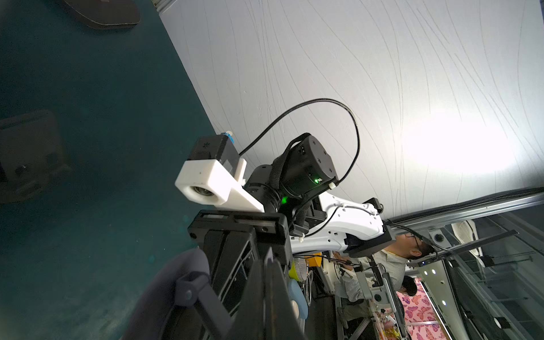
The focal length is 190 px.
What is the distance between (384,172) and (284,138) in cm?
36.1

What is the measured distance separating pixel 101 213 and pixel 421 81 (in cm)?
82.5

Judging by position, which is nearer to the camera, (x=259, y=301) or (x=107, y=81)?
(x=259, y=301)

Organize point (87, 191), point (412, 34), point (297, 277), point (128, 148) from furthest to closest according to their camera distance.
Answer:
1. point (297, 277)
2. point (412, 34)
3. point (128, 148)
4. point (87, 191)

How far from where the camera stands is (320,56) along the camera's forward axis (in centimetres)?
60.5

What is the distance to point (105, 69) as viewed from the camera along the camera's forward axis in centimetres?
39.9

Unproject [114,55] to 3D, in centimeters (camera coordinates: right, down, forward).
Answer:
(-36.4, -24.8, 42.8)

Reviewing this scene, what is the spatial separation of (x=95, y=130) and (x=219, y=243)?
13.75 inches

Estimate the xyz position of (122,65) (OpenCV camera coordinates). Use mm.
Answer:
(-354, -231, 438)

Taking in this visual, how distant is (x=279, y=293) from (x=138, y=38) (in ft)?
2.261

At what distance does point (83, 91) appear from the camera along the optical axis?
347 millimetres

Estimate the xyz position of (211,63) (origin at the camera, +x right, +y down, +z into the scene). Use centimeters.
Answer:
(-22.4, -36.5, 68.9)

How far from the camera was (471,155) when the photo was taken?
59.1 cm

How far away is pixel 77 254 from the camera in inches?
10.82

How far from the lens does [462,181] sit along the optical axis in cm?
61.7

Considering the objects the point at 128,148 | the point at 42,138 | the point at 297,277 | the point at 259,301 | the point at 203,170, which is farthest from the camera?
the point at 297,277

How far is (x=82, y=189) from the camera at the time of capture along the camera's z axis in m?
0.302

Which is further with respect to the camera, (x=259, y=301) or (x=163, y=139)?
(x=163, y=139)

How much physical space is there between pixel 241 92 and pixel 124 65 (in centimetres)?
34.9

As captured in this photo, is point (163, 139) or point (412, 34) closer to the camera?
point (163, 139)

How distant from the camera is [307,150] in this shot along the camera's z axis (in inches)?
9.04

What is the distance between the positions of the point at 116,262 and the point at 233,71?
1.998 ft

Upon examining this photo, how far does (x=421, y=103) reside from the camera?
580mm
